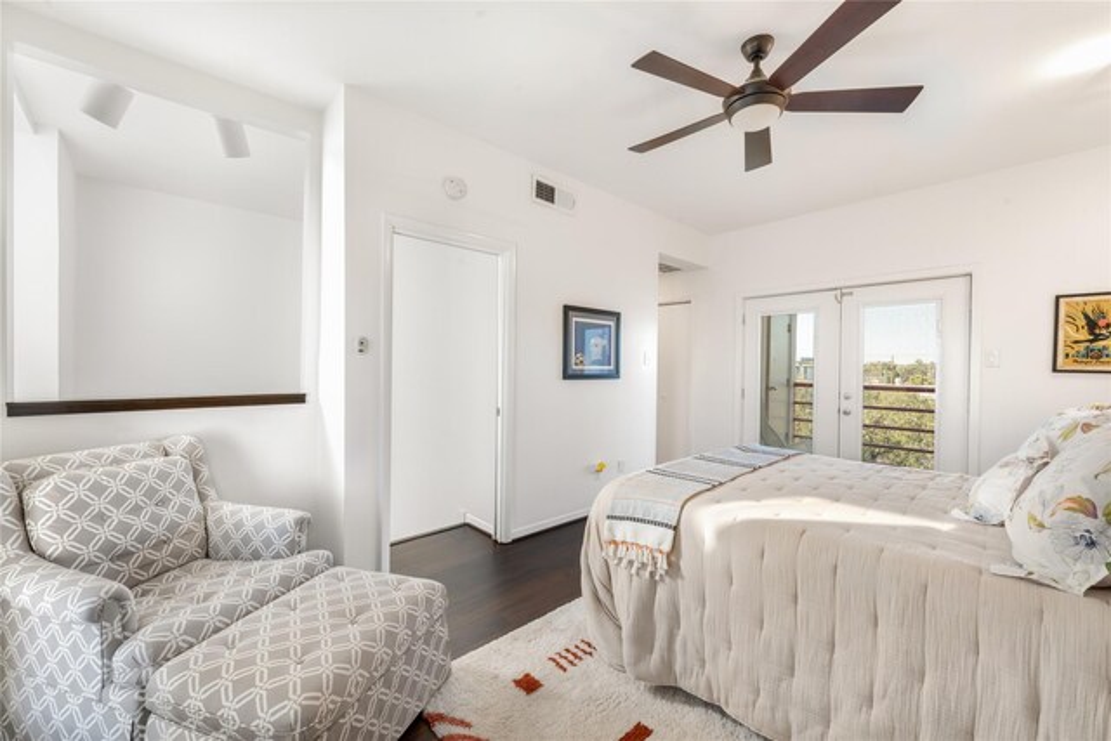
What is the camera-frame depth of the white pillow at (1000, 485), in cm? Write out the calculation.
Edges: (952, 514), (1048, 459)
Physical span parallel to the image plane ≈ 37.3 cm
Span in pixels = √((1048 - 952)² + (514 - 459)²) = 111 px
Focal length ≈ 440 px
Distance from the camera = focal length · physical span / span in pixels = 440 · 37.3 / 111 = 147.9 cm
